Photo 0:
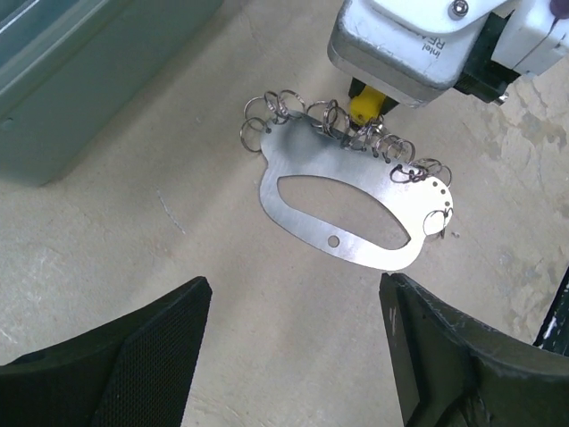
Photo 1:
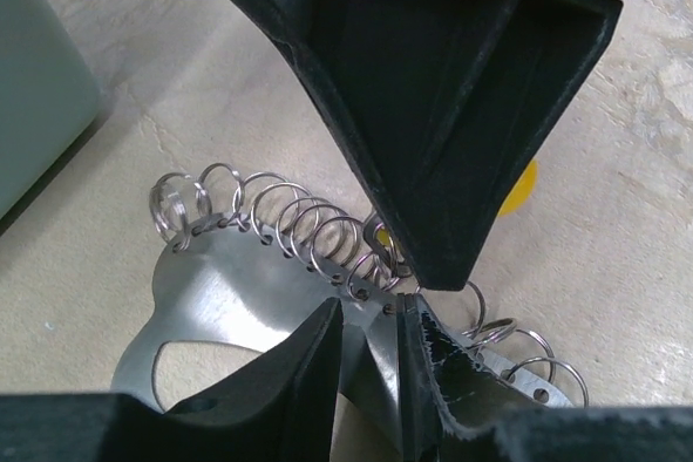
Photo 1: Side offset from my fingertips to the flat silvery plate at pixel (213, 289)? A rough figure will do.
Left 6 cm.
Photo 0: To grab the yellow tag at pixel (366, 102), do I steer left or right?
Right.
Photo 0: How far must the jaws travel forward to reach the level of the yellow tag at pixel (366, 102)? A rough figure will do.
16 cm.
